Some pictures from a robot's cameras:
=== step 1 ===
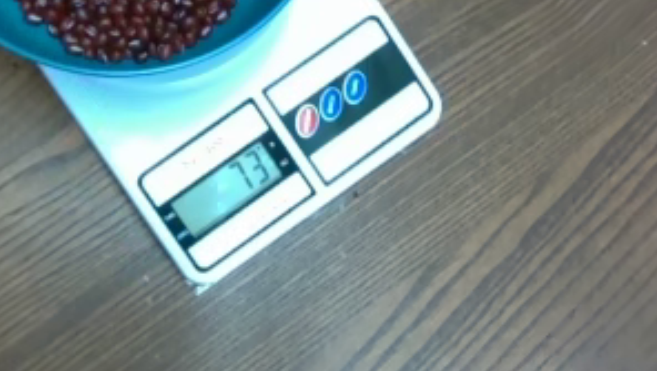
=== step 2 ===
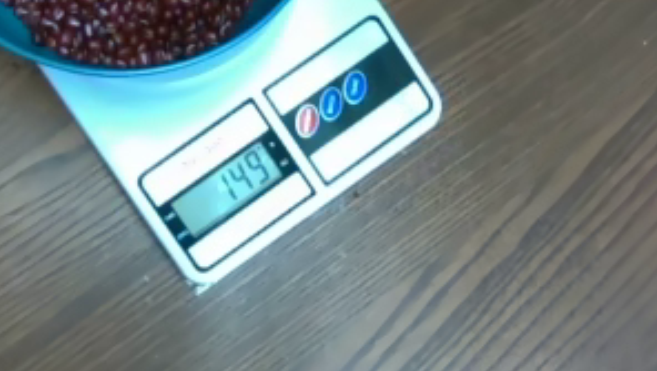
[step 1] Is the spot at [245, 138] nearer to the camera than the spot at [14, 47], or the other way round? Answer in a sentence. The spot at [14, 47] sits closer.
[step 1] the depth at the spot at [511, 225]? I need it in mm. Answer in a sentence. The depth is 393 mm.
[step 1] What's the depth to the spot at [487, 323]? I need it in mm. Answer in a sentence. It's about 385 mm away.
